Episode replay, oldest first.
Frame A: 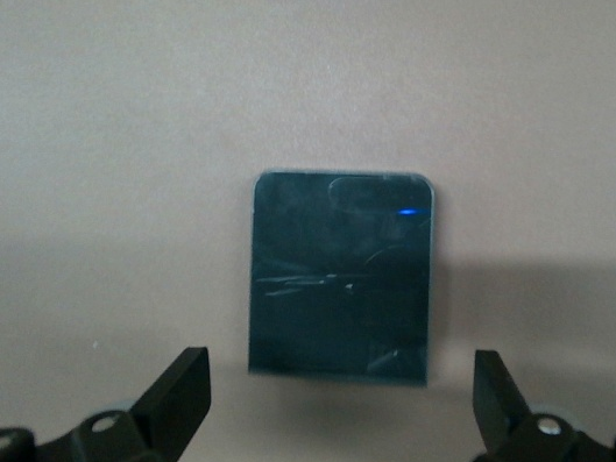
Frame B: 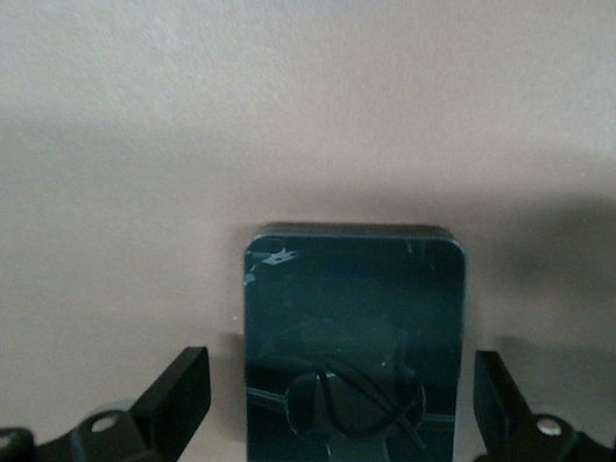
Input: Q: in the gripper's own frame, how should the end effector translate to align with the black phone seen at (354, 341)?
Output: Needs 0.4 cm right and 1.5 cm up to point at the black phone seen at (354, 341).
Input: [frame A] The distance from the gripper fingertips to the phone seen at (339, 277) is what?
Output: approx 3.2 cm
